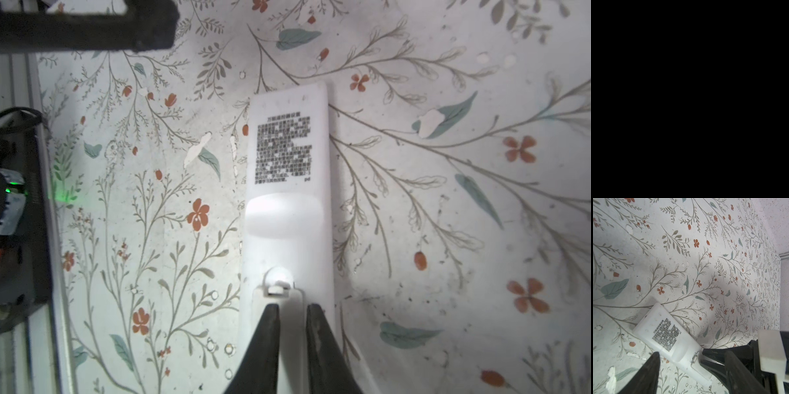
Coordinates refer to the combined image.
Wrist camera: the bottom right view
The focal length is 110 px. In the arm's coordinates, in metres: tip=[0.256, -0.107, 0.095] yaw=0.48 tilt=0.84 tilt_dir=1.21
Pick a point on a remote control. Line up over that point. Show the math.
Remote control: pixel (665, 333)
Where the gripper would land: (657, 337)
Offset right in the picture ≈ 0.011 m
Offset up in the picture ≈ 0.002 m
Picture right, in the arm's axes = (cos(yaw), sin(yaw)) = (cos(0.48), sin(0.48)) = (0.887, 0.462)
Picture up, in the arm's axes = (-sin(yaw), cos(yaw)) = (-0.462, 0.887)
Move = offset right × picture right + offset up × picture up = 0.011 × (0.887, 0.462) + 0.002 × (-0.462, 0.887) = (0.009, 0.007) m
New position = tip + move = (0.256, -0.107) + (0.009, 0.007) = (0.265, -0.100) m
Distance to move = √(0.009² + 0.007²) = 0.011 m
Lined up before moving (within 0.02 m)? 0.011 < 0.02, so yes
